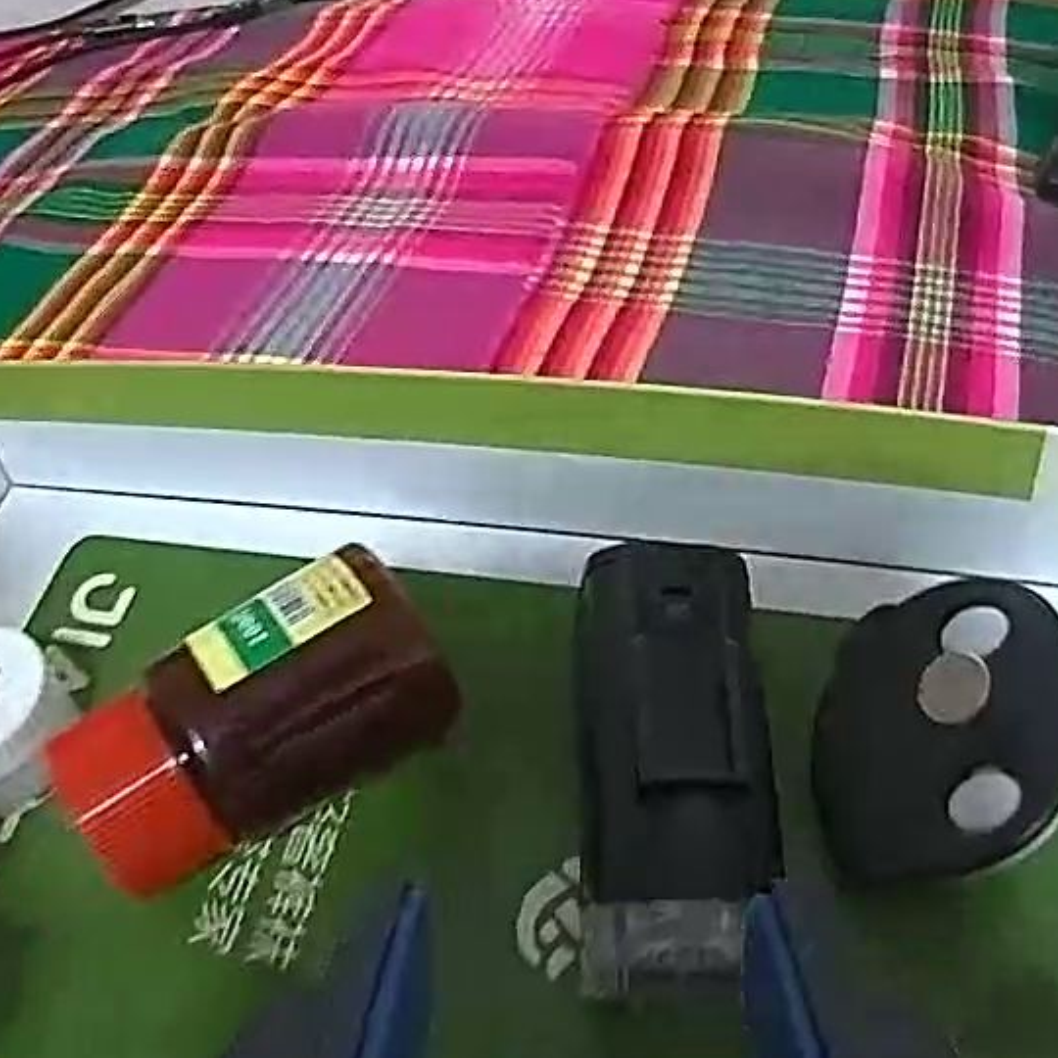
Q: If the arm must stay on the far side of the jar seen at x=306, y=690 from the red lid, which side of the jar should it be on, right or left?
A: right
Q: Suppose the red lid is moved to where the jar now sits. Which way does it go in the image, left or right?
A: right
Q: Which of the red lid or the jar would a compact lightbox more easily hold for photographing?
A: the red lid
